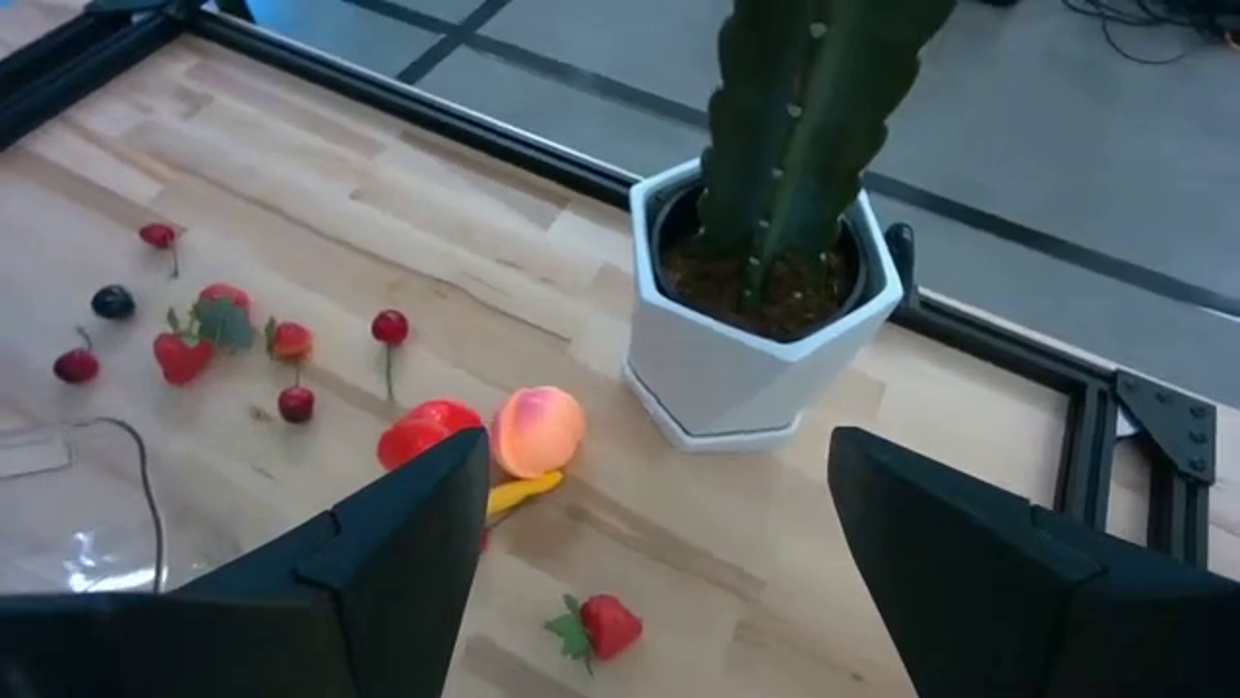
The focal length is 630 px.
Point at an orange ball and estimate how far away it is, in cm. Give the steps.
Position in the image: (539, 417)
Endpoints: (537, 388), (537, 475)
Size in pixels = 475 - 388 = 87 px
Actual size ≈ 5.2 cm
Distance = focal length × actual size / size in pixels = 630 × 5.2 / 87 = 37.7 cm
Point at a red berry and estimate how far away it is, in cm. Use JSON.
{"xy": [295, 400], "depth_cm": 40.0}
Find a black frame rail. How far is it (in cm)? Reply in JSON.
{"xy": [123, 30], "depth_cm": 60.3}
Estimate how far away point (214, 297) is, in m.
0.42
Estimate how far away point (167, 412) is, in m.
0.41
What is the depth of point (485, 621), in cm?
35.3
